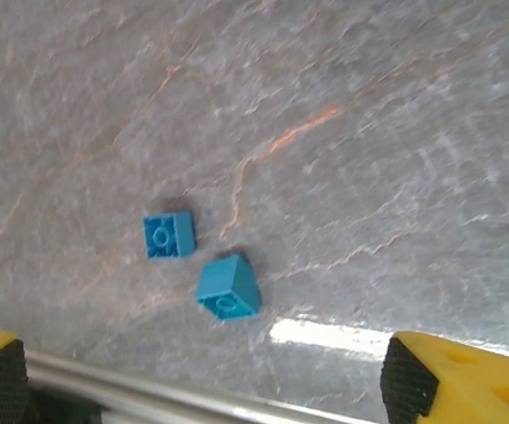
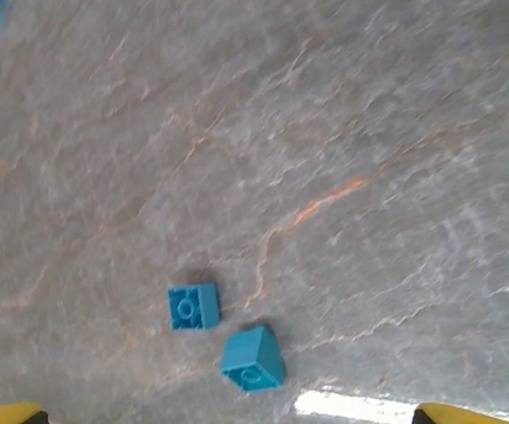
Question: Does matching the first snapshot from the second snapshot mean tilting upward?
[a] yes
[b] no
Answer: b

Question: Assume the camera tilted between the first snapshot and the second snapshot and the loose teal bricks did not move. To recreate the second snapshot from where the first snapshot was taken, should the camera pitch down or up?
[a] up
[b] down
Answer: a

